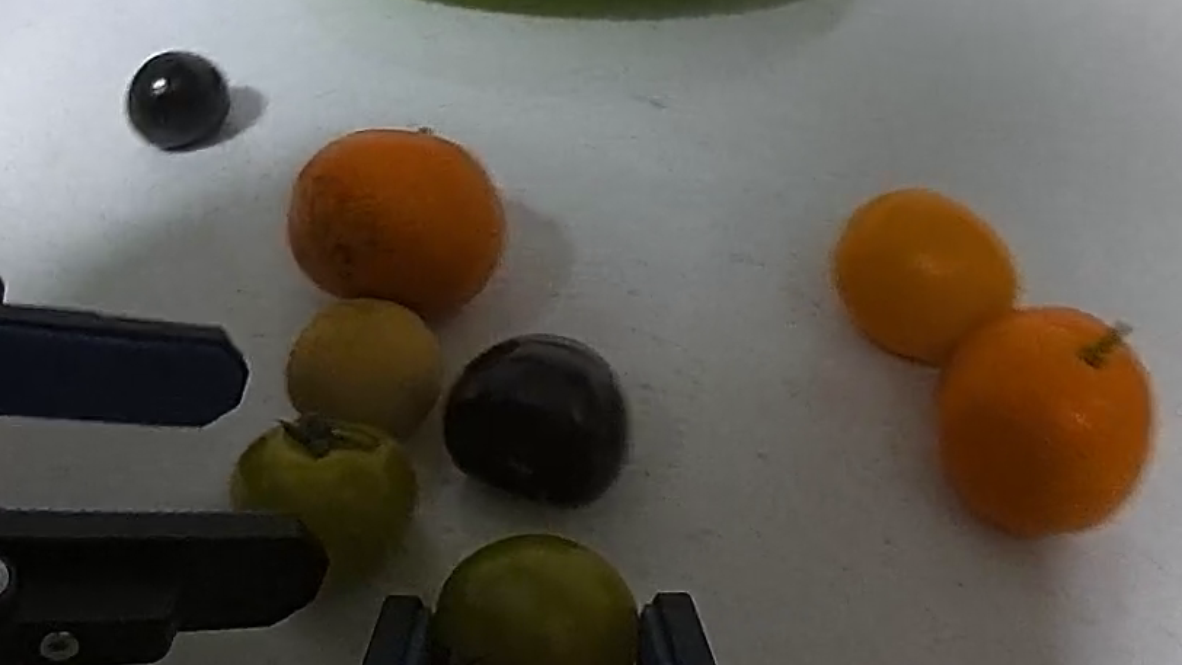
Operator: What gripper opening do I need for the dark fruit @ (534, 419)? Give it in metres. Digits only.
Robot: 0.029
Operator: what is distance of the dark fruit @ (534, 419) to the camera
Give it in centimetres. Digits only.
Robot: 13.7
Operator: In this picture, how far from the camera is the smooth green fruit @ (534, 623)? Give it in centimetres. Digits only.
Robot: 11.2
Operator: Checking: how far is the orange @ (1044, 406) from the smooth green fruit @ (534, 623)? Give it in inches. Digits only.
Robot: 3.4
